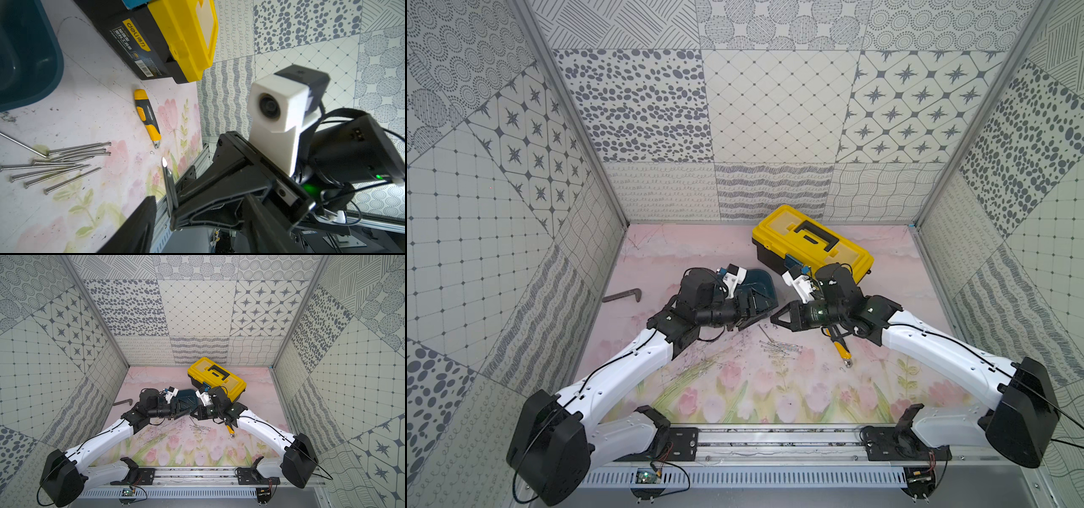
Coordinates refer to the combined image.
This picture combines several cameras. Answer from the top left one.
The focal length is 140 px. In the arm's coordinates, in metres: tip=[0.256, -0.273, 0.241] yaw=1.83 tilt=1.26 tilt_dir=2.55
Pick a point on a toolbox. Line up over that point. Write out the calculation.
Toolbox: at (175, 39)
Going straight down, the gripper lands at: (172, 199)
Offset right in the image: about 0.065 m
Offset up in the image: about 0.195 m
Image right, in the arm's axes = (cos(yaw), sin(yaw)) = (cos(1.83), sin(1.83)) = (-0.256, 0.967)
Image up, in the arm's axes = (-sin(yaw), cos(yaw)) = (-0.967, -0.256)
Move = offset right * image right + offset up * image up = 0.065 * (-0.256, 0.967) + 0.195 * (-0.967, -0.256) = (-0.205, 0.013) m
Goal = tip + move = (0.256, -0.273) + (-0.205, 0.013) = (0.051, -0.260) m
Length of the move = sqrt((-0.205)^2 + 0.013^2) = 0.205 m
Lined up already (within 0.02 m)? 0.205 >= 0.02, so no
